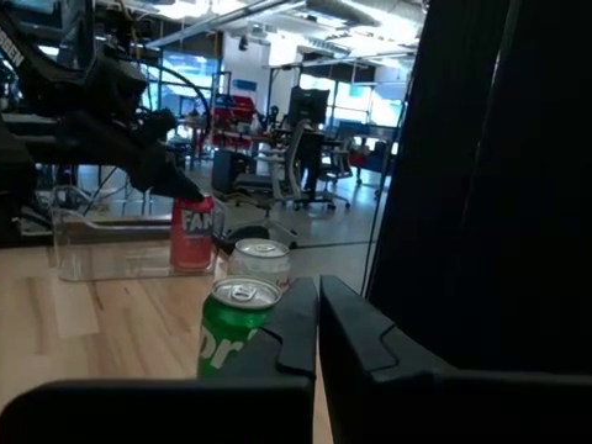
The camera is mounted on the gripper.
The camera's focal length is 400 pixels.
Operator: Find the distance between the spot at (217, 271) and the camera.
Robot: Approx. 0.640 metres.
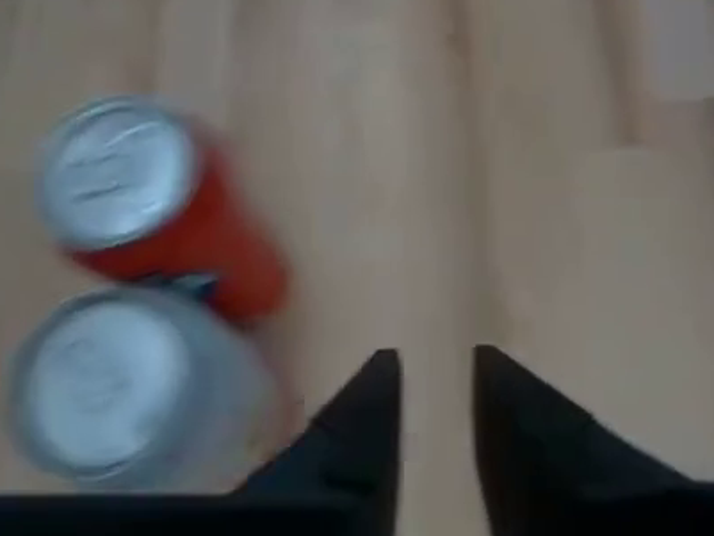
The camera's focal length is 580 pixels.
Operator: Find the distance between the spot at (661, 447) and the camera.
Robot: Approx. 0.252 metres.
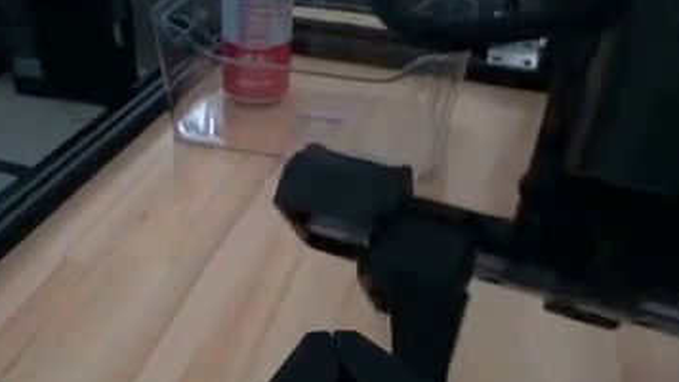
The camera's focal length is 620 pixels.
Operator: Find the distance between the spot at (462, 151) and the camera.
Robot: Approx. 0.565 metres.
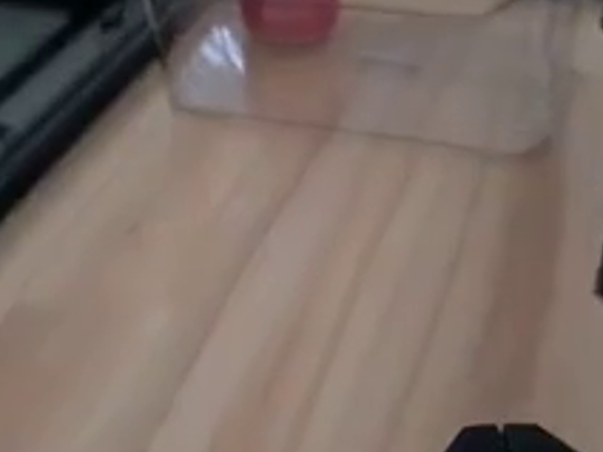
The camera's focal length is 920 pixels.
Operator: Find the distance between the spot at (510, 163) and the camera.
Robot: Approx. 0.518 metres.
